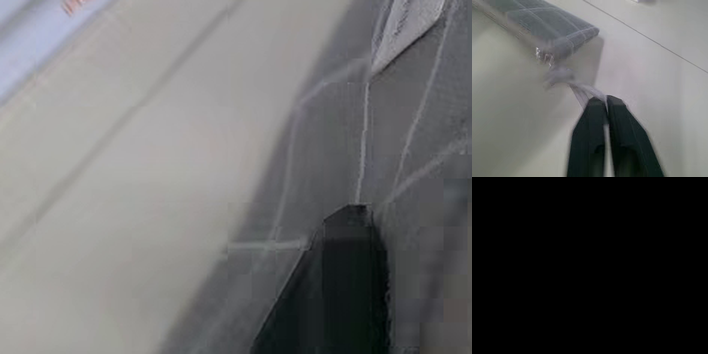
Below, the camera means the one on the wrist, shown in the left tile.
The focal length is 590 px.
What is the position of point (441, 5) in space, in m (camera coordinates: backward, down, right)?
(-0.108, -0.033, 0.039)

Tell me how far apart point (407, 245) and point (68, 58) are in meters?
0.280

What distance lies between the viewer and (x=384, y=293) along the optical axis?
6.8 cm

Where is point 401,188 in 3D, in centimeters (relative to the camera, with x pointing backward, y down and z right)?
(-7.7, 0.1, 2.2)

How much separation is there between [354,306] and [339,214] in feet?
0.066

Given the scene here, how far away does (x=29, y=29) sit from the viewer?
31.6cm

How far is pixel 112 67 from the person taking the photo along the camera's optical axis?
0.296 metres

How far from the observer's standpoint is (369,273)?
0.229ft

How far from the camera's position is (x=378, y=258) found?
0.072m

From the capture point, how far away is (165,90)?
26.2 cm

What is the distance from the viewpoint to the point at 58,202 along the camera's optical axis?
0.242 m

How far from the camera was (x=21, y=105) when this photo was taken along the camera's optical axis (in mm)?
310

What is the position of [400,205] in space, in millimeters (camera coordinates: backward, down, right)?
(-75, 4, 21)

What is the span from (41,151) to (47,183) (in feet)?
0.085

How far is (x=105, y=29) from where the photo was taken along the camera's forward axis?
0.327 m
